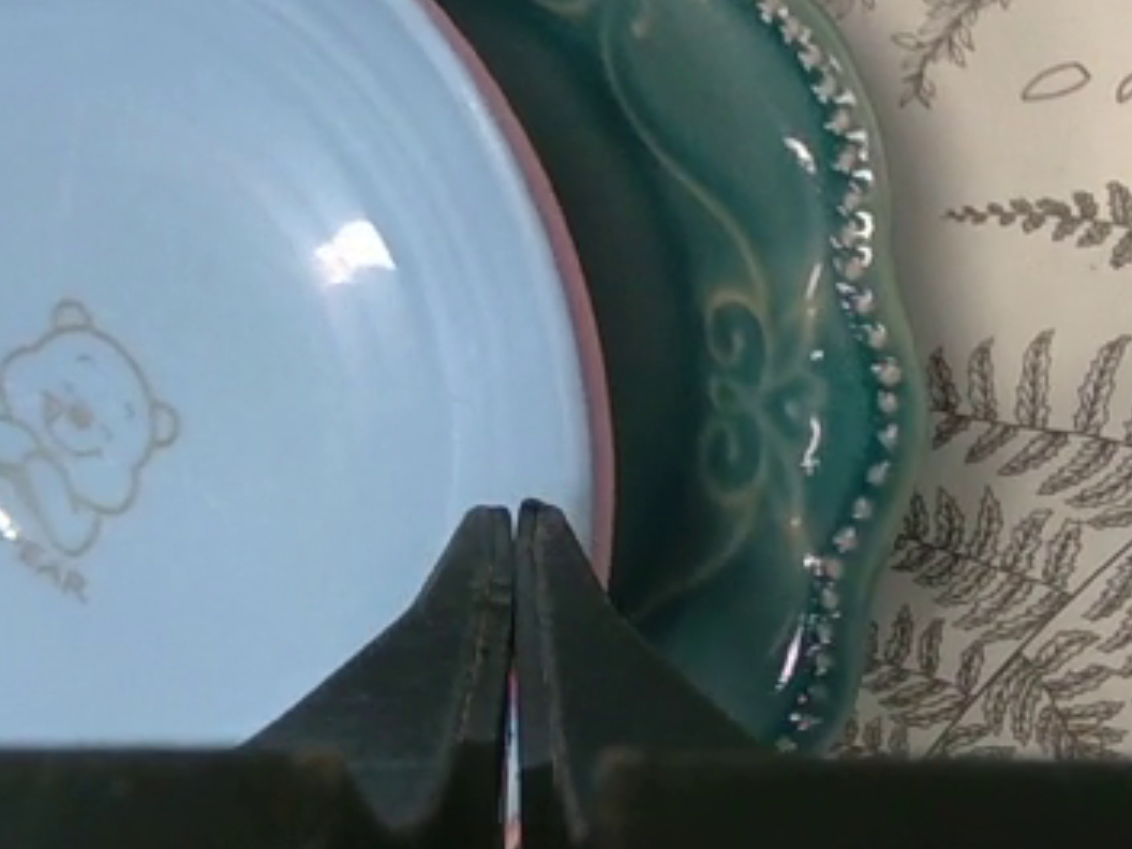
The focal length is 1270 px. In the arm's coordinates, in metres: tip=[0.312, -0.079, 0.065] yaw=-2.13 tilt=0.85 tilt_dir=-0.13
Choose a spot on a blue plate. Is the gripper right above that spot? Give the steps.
Blue plate: at (36, 313)
Spot straight below the gripper: (650, 468)
Error right in the picture ~ -0.102 m
Error up in the picture ~ 0.021 m
Picture right, in the arm's axes = (cos(yaw), sin(yaw)) = (cos(-2.13), sin(-2.13)) = (-0.531, -0.848)
Picture up, in the arm's axes = (-sin(yaw), cos(yaw)) = (0.848, -0.531)
Move = error right * picture right + error up * picture up = -0.102 * (-0.531, -0.848) + 0.021 * (0.848, -0.531) = (0.072, 0.075) m
Target = tip + move = (0.312, -0.079) + (0.072, 0.075) = (0.384, -0.004) m
Length of the move = sqrt(0.072**2 + 0.075**2) = 0.104 m
Lined up (within 0.02 m)? 0.104 >= 0.02, so no
